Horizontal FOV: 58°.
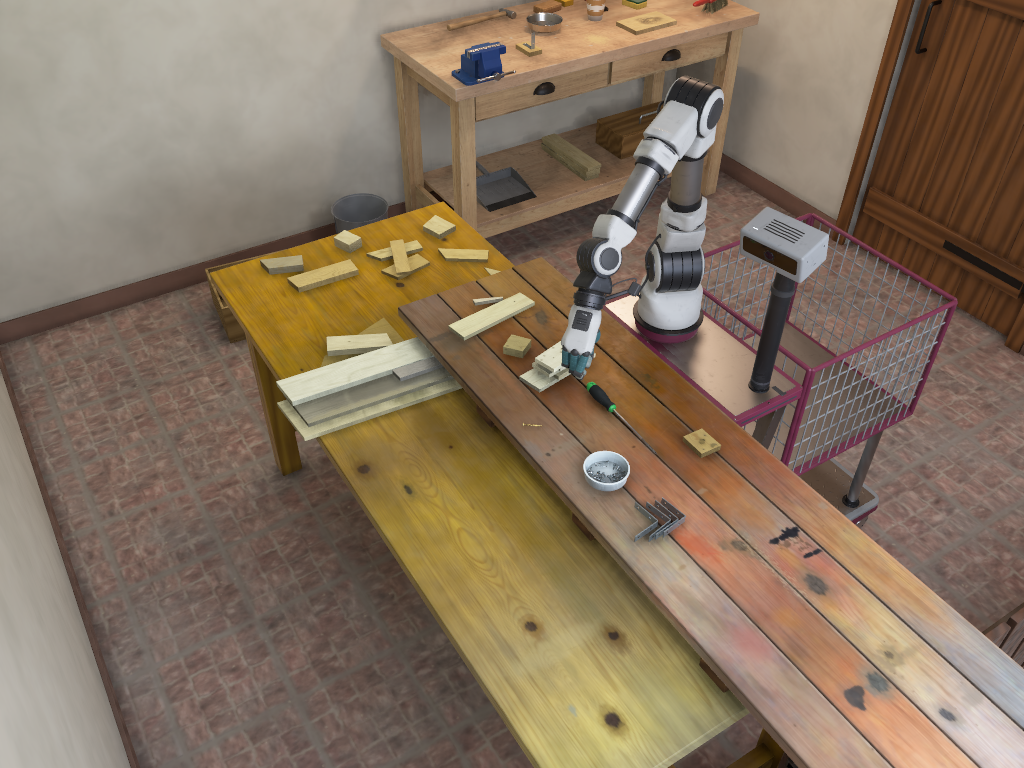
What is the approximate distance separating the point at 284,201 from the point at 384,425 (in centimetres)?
209.6

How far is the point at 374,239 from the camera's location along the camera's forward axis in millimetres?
2747

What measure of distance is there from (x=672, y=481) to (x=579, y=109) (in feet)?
10.04

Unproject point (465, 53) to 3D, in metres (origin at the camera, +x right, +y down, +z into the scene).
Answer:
(-0.167, -1.185, 3.283)

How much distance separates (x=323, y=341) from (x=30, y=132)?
5.457ft

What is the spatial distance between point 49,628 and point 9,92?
2.13 m

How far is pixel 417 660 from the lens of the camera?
100.77 inches

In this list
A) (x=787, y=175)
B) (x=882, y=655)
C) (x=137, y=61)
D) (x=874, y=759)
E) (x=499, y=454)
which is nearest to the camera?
(x=874, y=759)

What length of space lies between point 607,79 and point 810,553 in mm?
2569

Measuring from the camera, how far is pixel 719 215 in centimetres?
436.0

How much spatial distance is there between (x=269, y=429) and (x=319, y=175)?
1424mm

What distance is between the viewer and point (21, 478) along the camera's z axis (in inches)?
97.41

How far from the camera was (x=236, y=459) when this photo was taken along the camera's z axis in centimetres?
313.6

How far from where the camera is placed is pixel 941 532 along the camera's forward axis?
2.92m

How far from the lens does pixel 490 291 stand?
93.72 inches

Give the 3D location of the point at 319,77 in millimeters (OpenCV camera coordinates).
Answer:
(-776, -1235, 3690)

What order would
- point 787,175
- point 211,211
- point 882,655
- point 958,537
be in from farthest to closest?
1. point 787,175
2. point 211,211
3. point 958,537
4. point 882,655

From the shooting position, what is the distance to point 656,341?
226.1 cm

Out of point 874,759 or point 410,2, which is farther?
point 410,2

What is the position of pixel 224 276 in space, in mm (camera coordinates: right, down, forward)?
(-815, -305, 2597)

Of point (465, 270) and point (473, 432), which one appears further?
point (465, 270)

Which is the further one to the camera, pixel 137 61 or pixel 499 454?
pixel 137 61

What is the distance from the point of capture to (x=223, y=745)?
2.37 m
